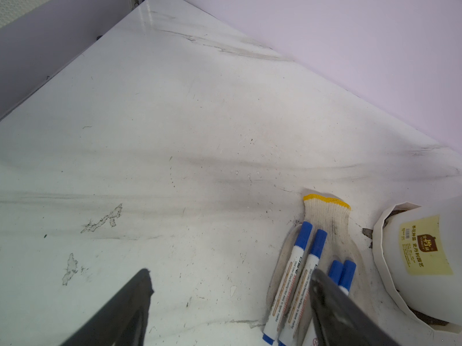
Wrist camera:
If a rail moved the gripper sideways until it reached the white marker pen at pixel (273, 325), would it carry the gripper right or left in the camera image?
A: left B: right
B

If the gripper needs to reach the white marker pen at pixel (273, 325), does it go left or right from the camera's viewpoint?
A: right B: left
A

